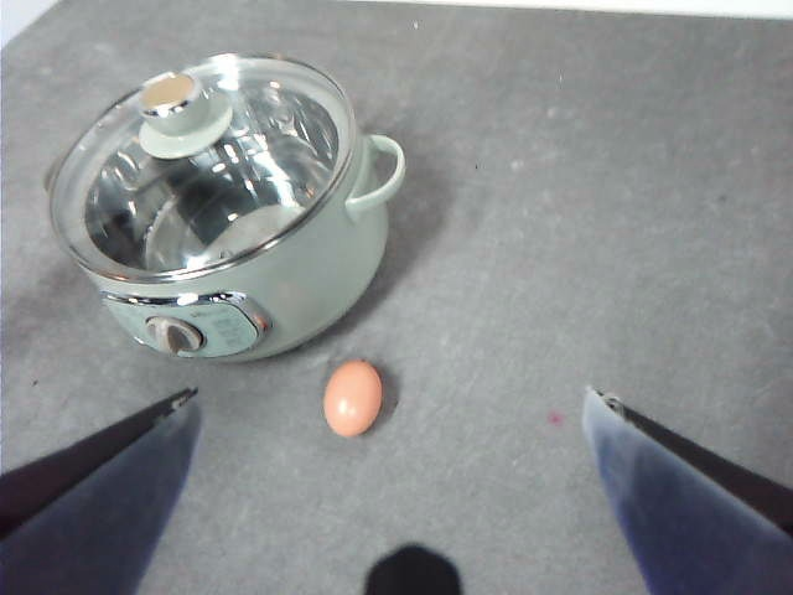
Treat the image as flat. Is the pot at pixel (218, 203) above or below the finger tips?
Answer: above
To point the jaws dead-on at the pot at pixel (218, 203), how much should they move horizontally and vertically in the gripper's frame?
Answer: left by 17.4 centimetres / down by 3.7 centimetres
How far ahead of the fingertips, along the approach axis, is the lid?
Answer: 38.9 centimetres
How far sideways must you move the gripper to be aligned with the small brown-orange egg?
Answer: left by 3.8 centimetres
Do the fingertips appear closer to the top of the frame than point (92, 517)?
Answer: yes
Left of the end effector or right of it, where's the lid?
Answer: left
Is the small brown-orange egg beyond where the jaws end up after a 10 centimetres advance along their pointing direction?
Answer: yes
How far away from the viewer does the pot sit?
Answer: 52.2 centimetres
